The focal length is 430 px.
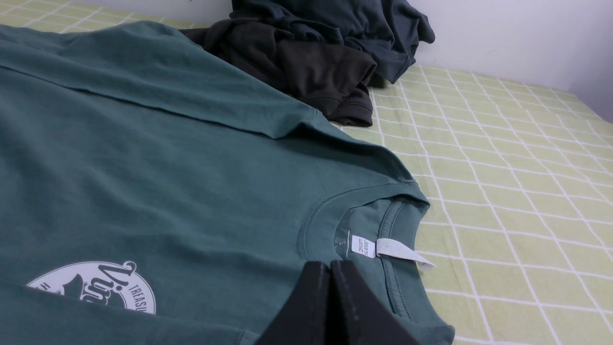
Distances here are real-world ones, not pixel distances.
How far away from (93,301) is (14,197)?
121 millimetres

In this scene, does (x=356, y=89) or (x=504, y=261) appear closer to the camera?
(x=504, y=261)

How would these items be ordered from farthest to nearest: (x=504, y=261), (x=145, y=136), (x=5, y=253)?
1. (x=145, y=136)
2. (x=504, y=261)
3. (x=5, y=253)

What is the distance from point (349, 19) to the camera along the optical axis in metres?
0.576

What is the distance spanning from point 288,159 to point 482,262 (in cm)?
20.0

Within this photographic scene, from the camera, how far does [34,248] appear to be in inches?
11.39

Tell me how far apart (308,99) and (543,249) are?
0.959 ft

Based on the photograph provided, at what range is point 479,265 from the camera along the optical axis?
35.1 centimetres

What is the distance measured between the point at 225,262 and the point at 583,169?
44.4cm

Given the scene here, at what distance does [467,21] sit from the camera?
0.702 metres

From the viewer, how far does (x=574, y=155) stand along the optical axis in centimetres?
55.0

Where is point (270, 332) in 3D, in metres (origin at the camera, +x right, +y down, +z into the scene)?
(-0.008, 0.028, 0.081)

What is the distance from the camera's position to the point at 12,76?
0.431 metres

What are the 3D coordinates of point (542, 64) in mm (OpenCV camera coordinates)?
(386, -197, 743)

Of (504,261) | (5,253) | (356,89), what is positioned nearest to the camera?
(5,253)

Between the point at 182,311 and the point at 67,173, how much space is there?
0.170 metres

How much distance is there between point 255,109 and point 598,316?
37.1cm

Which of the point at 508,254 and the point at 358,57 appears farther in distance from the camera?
the point at 358,57

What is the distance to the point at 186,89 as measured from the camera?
1.570 feet

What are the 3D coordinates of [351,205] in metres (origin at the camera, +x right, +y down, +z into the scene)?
(0.032, 0.023, 0.386)

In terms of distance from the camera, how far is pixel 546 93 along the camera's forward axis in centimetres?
72.6

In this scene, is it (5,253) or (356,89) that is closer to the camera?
(5,253)

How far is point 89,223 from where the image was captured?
31.6 centimetres
